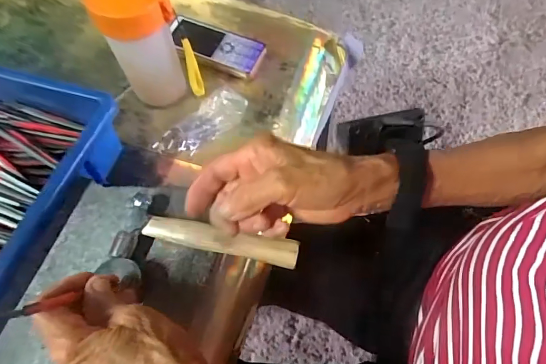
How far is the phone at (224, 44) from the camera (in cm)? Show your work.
Edges: (170, 29), (262, 60)
Real span across the view ≈ 12.1 cm
Span in the image = √((262 - 170)² + (60 - 29)²) = 97 px
Focal length ≈ 410 px
Depth = focal length × real span / span in the image = 410 × 12.1 / 97 = 51.1 cm
